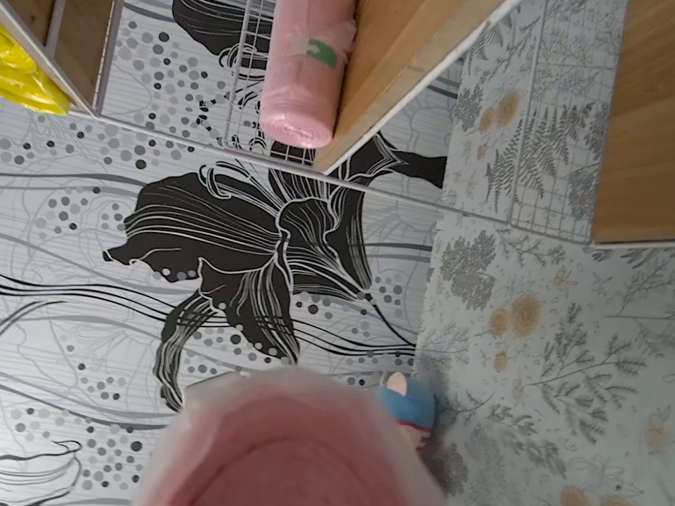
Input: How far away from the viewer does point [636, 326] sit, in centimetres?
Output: 35.9
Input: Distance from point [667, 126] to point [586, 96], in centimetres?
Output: 10.9
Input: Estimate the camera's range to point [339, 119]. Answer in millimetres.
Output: 273
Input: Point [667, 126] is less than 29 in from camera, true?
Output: yes
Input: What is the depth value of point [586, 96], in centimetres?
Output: 44.8
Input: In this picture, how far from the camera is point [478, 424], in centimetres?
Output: 51.0
